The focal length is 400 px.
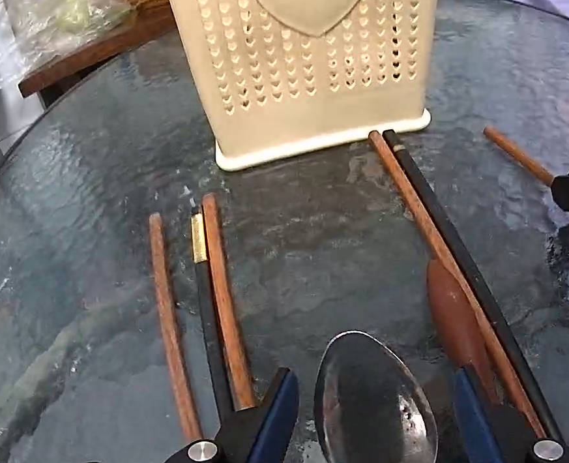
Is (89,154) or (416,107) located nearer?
(416,107)

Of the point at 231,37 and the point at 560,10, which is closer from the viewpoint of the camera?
the point at 231,37

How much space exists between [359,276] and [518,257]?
7.2cm

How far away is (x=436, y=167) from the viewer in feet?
0.670

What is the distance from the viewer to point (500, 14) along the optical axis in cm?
40.9

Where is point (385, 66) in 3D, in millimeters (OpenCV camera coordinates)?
(51, -91, 201)

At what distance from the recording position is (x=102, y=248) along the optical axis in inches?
8.47

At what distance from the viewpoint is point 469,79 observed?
0.276 metres

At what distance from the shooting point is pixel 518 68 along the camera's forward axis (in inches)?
11.28

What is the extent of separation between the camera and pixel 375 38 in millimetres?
189

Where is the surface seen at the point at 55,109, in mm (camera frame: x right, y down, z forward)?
(-296, -155, 427)

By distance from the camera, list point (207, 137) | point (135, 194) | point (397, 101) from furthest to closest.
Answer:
point (207, 137)
point (135, 194)
point (397, 101)

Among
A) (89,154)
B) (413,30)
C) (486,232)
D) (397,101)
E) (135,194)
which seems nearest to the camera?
(486,232)

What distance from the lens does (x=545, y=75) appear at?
27.4cm

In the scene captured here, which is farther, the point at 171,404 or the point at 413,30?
the point at 413,30

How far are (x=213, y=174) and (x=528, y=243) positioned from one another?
177mm

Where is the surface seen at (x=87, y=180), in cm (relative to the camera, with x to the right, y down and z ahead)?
(-15.0, -4.0, 27.4)

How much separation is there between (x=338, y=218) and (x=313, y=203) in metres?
0.017

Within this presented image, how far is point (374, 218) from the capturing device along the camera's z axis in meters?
0.185

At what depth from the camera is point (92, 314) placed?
7.18 inches

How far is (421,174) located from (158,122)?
0.216 meters

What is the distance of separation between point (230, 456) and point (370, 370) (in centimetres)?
5.3

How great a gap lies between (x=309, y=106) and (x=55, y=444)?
0.211m
